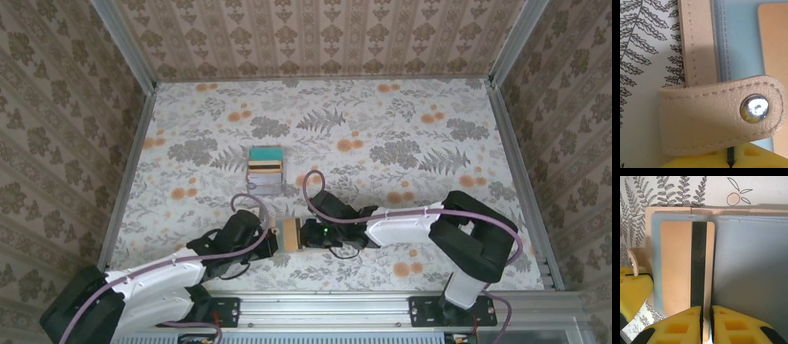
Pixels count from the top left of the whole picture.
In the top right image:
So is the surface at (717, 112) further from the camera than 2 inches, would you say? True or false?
True

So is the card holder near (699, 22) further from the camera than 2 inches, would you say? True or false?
True

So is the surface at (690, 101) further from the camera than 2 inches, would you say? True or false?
True

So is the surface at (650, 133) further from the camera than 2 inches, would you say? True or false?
True

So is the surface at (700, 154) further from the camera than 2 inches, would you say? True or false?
True

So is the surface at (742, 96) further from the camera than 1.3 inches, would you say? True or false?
True

